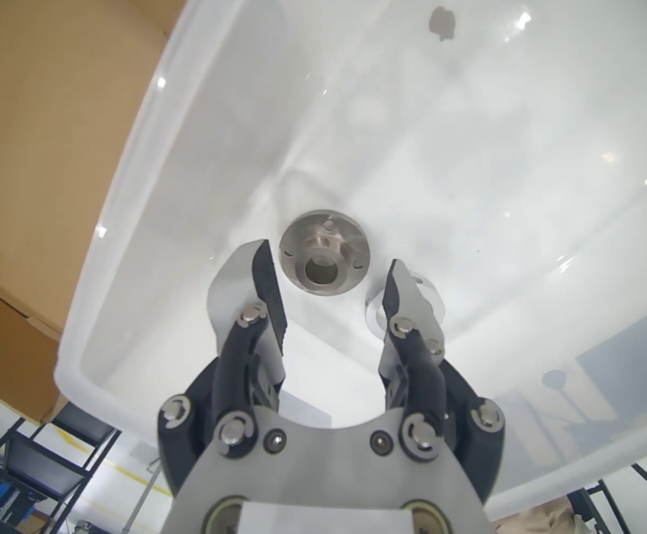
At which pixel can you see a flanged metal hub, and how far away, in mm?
(323, 255), 152 mm

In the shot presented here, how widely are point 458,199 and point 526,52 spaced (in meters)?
0.071

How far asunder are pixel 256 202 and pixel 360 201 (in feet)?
0.196

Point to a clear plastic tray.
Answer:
[138, 158]

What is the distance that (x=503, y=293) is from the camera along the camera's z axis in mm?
168

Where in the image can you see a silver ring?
(433,302)

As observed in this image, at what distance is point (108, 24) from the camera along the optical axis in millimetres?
107

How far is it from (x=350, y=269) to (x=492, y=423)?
0.334 ft

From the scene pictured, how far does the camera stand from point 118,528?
6.862 feet

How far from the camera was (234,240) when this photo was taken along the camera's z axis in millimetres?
159

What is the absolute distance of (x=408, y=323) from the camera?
94mm

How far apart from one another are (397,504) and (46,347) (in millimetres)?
310

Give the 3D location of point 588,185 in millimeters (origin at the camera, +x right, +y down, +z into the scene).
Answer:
(145, -45, 132)

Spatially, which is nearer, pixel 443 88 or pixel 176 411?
pixel 176 411

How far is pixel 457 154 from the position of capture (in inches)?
5.10

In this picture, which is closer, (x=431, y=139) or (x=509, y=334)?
(x=431, y=139)

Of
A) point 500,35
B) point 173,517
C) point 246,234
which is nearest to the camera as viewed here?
point 173,517

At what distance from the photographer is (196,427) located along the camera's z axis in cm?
6.9

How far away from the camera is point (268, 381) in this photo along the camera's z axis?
9.1 cm

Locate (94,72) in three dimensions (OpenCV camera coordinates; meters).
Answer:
(-0.119, -0.101, 0.118)
